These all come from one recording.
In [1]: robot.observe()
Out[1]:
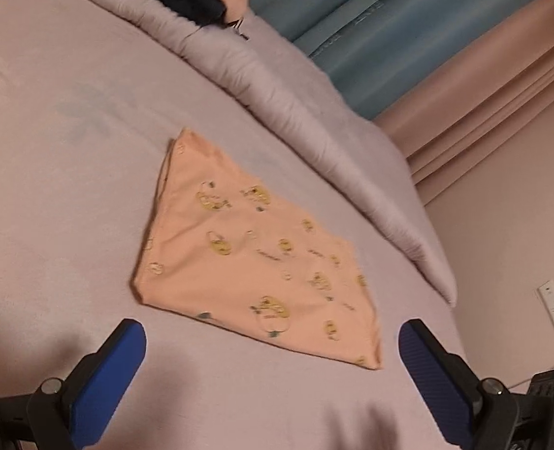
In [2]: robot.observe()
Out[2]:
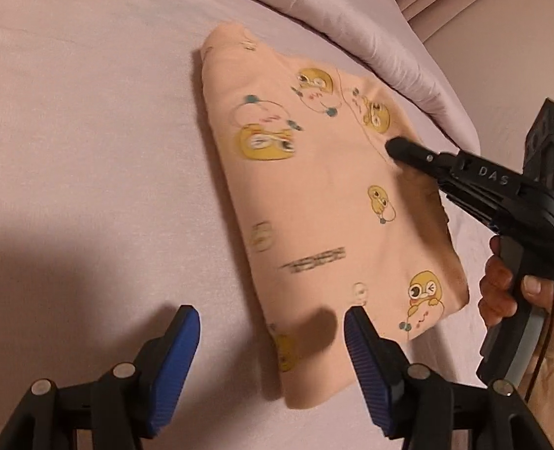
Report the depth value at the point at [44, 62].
4.2 in
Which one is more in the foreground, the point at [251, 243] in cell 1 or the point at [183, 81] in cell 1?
the point at [251, 243] in cell 1
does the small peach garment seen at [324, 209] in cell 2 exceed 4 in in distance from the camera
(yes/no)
yes
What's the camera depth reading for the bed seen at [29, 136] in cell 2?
3.7 in
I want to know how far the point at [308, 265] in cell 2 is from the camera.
5.1 in
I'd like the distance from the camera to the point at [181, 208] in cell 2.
5.2 in
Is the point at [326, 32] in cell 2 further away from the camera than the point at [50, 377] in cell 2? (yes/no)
yes
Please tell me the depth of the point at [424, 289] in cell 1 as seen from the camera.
28.3 in
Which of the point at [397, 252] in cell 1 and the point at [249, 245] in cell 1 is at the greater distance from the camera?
the point at [397, 252] in cell 1
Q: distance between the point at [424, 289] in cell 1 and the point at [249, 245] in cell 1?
24.3 in
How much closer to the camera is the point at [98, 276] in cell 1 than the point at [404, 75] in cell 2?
9.8 in
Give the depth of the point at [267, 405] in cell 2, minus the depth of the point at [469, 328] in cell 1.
-34.5 in
